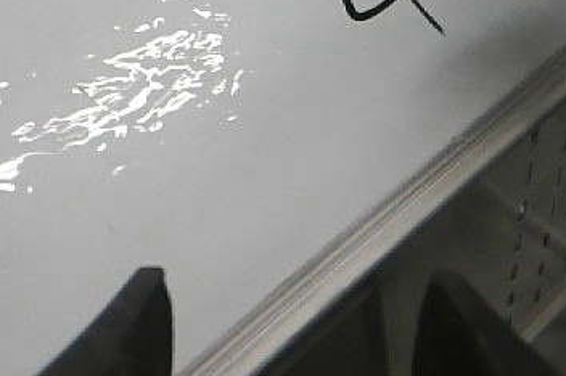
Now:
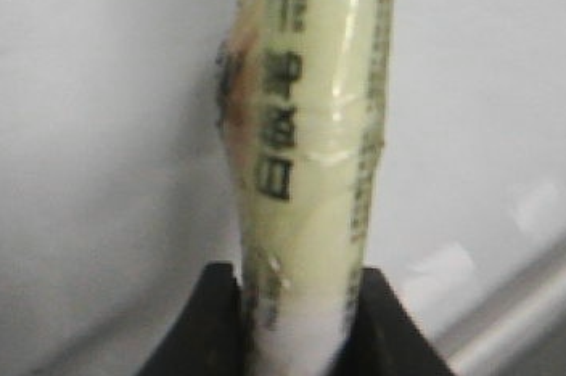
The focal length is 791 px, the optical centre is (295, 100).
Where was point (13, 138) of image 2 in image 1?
out of view
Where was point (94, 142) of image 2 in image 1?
out of view
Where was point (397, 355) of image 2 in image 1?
on the gripper
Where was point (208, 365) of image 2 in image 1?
on the gripper
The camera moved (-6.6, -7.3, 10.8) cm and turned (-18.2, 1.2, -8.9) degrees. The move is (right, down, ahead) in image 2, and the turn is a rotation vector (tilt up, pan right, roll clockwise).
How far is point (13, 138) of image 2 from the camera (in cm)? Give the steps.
Same point in image 1: out of view, so can't triangulate
Depth: about 13.3 cm
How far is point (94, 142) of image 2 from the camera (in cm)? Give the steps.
Same point in image 1: out of view, so can't triangulate
Depth: about 13.9 cm
